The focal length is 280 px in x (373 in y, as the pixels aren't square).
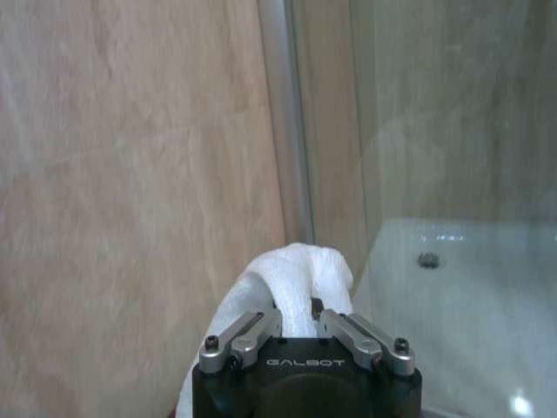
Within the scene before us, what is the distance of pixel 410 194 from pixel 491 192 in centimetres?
25.4

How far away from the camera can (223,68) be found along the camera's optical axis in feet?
1.227

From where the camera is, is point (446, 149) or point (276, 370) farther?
point (446, 149)

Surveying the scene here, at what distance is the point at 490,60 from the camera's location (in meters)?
0.864

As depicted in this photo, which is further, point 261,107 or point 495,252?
point 495,252

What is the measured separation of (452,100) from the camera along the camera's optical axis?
36.82 inches

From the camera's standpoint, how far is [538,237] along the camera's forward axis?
903 millimetres

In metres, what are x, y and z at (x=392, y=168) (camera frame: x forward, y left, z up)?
(1.074, -0.428, 0.129)

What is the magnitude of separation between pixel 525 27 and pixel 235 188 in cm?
96.4

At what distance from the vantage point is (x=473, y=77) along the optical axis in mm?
895

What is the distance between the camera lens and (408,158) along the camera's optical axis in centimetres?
104.4

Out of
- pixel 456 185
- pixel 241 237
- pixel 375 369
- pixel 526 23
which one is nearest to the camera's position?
pixel 375 369

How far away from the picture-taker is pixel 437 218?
41.50 inches

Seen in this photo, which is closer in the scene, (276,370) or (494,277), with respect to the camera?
(276,370)

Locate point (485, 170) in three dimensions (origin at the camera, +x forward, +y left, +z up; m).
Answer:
(0.943, -0.691, 0.110)

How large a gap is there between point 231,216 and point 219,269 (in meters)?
0.053

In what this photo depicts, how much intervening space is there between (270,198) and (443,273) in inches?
27.25

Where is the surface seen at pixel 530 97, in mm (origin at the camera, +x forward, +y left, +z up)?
(842, -754, 264)

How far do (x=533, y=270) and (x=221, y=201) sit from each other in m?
0.920

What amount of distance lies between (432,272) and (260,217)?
2.250 feet

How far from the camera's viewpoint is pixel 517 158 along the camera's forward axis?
893mm

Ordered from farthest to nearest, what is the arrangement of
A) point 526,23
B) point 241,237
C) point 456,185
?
1. point 456,185
2. point 526,23
3. point 241,237

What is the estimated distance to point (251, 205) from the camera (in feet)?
1.203
